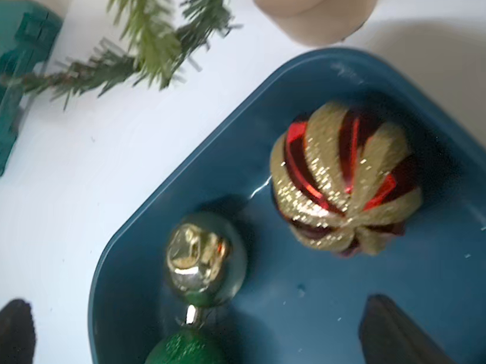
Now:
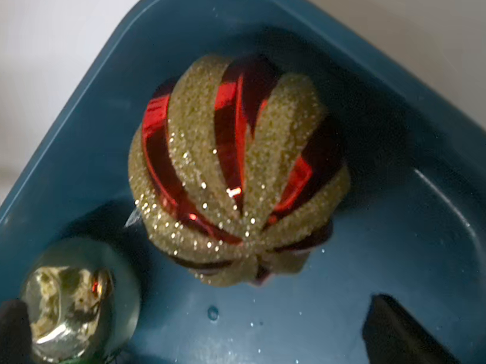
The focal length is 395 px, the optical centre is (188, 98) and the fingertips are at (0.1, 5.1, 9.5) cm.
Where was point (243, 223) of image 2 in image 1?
[349, 205]
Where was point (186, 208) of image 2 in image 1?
[313, 189]
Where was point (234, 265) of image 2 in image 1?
[337, 232]
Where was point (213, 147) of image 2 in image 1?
[336, 155]
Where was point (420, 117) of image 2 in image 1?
[476, 166]
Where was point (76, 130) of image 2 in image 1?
[229, 137]
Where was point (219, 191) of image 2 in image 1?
[337, 181]
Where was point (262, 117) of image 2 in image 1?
[369, 144]
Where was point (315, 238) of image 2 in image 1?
[394, 228]
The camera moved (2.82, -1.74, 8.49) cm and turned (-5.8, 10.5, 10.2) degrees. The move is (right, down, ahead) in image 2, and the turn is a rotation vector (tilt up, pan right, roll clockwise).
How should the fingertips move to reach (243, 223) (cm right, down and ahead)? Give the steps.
Match in image 1: (349, 205)
Lens distortion: small
Without the rotation = (349, 205) rotated by (5.8, -10.5, -10.2) degrees = (279, 137)
Disparity in y = 137 - 223 = -86 px
Pixels from centre = 137 - 98 = 39 px
Depth = (focal length * move down - pixels from centre * move ahead) / disparity = (395 * (-1.74) - 39 * 8.49) / (-86) = (-687.3 - 331.11) / (-86) = -1018.41 / (-86) = 11.8 cm
Right of the camera: about 1.7 cm
Down from the camera: about 3.5 cm
Offset = (right, down, depth) - fingertips = (1.7, 3.5, 11.8) - (0.1, 5.1, 9.5) = (1.6, -1.6, 2.3) cm
Would the fingertips close on that exact spot? no
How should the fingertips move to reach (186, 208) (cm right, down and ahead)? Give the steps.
Match in image 1: (313, 189)
Lens distortion: small
Without the rotation = (313, 189) rotated by (5.8, -10.5, -10.2) degrees = (246, 129)
Disparity in y = 129 - 208 = -79 px
Pixels from centre = 129 - 98 = 31 px
Depth = (focal length * move down - pixels from centre * move ahead) / disparity = (395 * (-1.74) - 31 * 8.49) / (-79) = (-687.3 - 263.19) / (-79) = -950.49 / (-79) = 12.0 cm
Right of the camera: about -0.1 cm
Down from the camera: about 3.1 cm
Offset = (right, down, depth) - fingertips = (-0.1, 3.1, 12.0) - (0.1, 5.1, 9.5) = (-0.2, -2.0, 2.5) cm
Would the fingertips close on that exact spot? no
